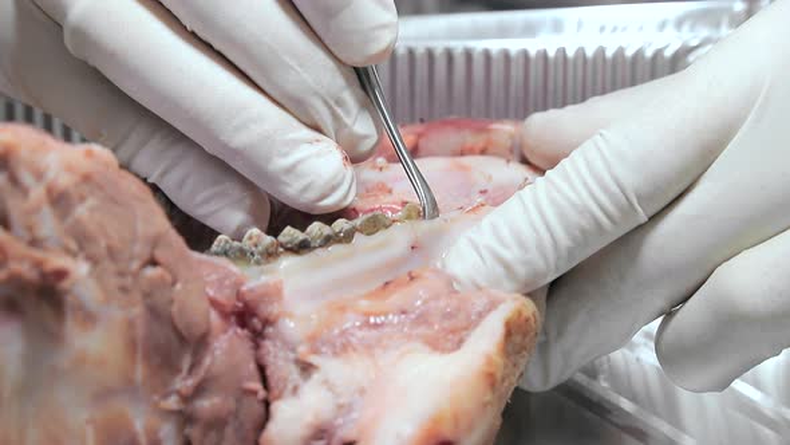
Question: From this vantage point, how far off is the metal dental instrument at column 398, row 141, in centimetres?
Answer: Approximately 31.6 cm.

